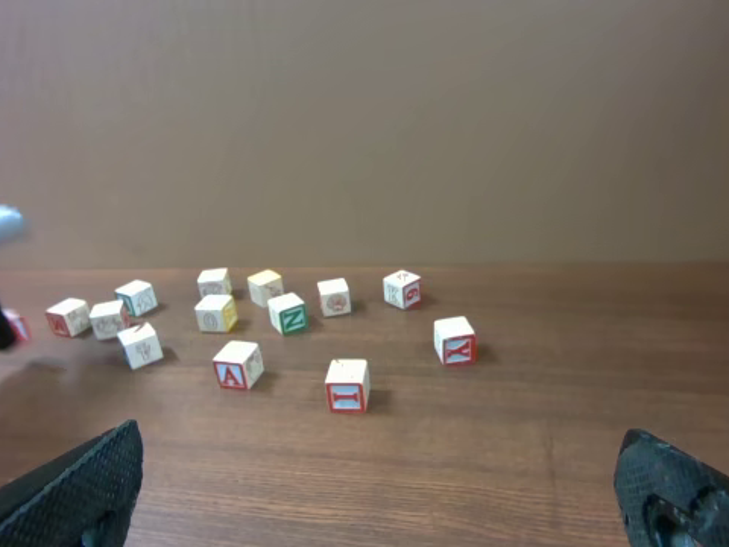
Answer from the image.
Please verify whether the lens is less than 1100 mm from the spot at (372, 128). yes
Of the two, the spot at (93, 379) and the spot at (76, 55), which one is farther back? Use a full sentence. From the camera's viewpoint, the farther of the spot at (93, 379) and the spot at (76, 55) is the spot at (76, 55).
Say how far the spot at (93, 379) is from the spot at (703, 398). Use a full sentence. The direct distance between the spot at (93, 379) and the spot at (703, 398) works out to 517 mm.
